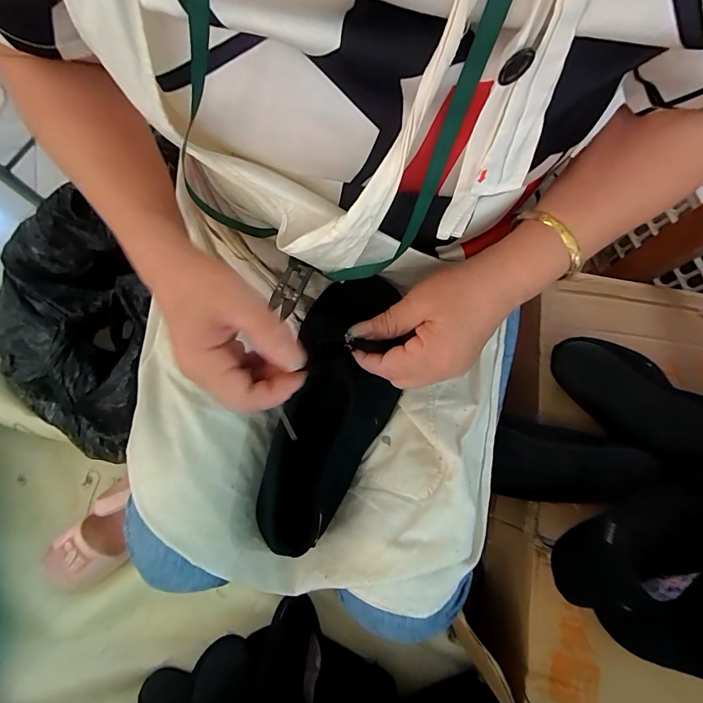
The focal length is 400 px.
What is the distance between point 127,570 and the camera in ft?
2.405

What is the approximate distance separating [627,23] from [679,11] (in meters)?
0.015

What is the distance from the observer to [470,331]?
0.890ft

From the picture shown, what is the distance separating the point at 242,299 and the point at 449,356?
140 millimetres

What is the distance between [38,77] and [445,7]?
0.276 m

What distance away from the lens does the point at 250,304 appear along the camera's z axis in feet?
0.829

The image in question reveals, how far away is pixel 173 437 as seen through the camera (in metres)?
0.346

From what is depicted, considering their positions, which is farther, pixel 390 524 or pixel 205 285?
pixel 390 524

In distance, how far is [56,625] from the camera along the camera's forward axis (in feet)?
2.312

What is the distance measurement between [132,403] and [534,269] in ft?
1.574

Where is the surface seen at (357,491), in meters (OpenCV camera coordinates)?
(0.005, 0.128, 0.362)

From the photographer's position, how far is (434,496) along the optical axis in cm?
32.2

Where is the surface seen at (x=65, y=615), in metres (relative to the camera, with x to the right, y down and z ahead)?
(-0.510, 0.471, 0.711)

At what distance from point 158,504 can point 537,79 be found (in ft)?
1.221

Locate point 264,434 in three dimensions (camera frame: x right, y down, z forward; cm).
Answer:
(-8.2, 7.8, 37.6)

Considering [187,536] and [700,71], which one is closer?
[700,71]

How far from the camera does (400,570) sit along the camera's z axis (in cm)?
31.6

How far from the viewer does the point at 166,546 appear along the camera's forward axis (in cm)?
32.3

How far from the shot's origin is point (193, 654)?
2.155 ft

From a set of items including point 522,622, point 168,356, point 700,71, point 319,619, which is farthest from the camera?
point 319,619

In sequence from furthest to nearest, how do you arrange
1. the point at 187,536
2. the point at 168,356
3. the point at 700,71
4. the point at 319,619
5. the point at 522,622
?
the point at 319,619 → the point at 522,622 → the point at 168,356 → the point at 187,536 → the point at 700,71

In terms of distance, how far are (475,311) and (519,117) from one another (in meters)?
0.118

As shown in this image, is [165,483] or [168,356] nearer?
[165,483]
